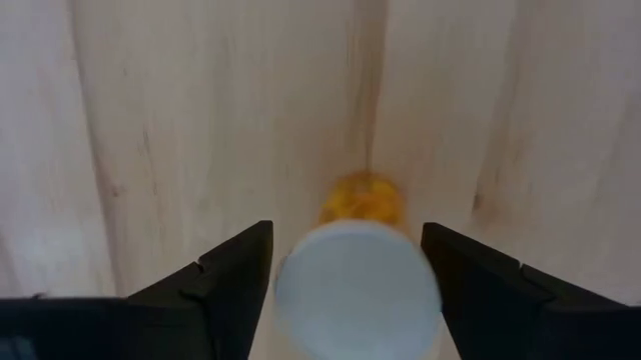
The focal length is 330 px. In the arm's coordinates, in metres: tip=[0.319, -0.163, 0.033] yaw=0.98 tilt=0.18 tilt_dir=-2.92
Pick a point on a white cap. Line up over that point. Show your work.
White cap: at (359, 299)
Where the gripper would land: (352, 240)
Offset right in the picture ≈ 0.002 m
Offset up in the picture ≈ -0.003 m
Picture right, in the arm's axes = (cos(yaw), sin(yaw)) = (cos(0.98), sin(0.98)) = (0.557, 0.830)
Picture up, in the arm's axes = (-sin(yaw), cos(yaw)) = (-0.830, 0.557)
Move = offset right × picture right + offset up × picture up = 0.002 × (0.557, 0.830) + (-0.003) × (-0.830, 0.557) = (0.004, 0.000) m
Target = tip + move = (0.319, -0.163) + (0.004, 0.000) = (0.323, -0.163) m
Length of the move = √(0.004² + 0.000²) = 0.004 m
Already lined up (within 0.02 m)? 0.004 < 0.02, so yes
